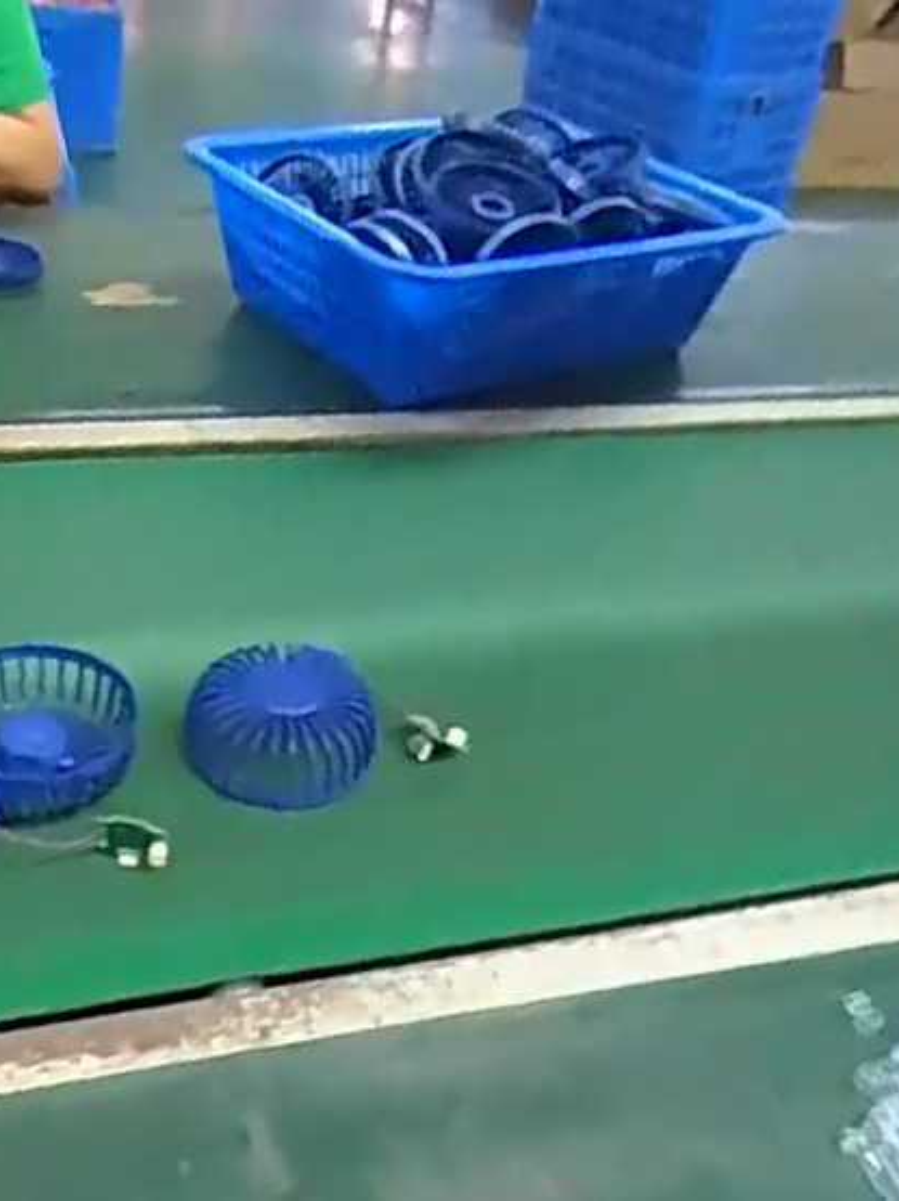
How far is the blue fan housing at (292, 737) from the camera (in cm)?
62.0
